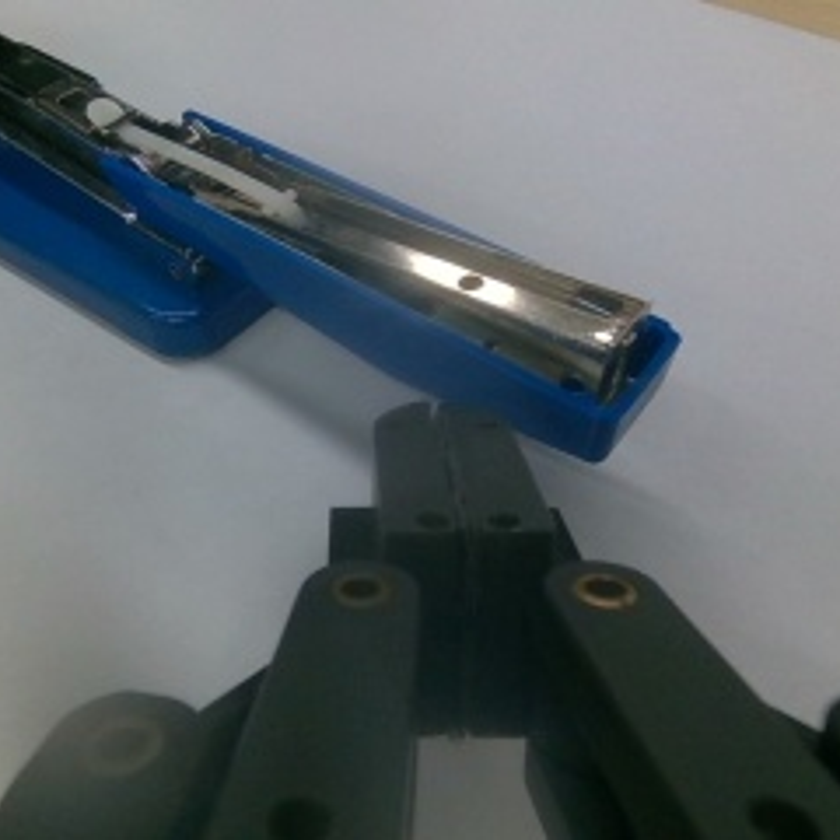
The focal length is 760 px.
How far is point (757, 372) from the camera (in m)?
0.159
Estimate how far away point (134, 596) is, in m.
0.128
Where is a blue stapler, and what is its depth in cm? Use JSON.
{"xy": [169, 218], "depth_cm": 15.1}
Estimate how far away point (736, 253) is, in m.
0.184
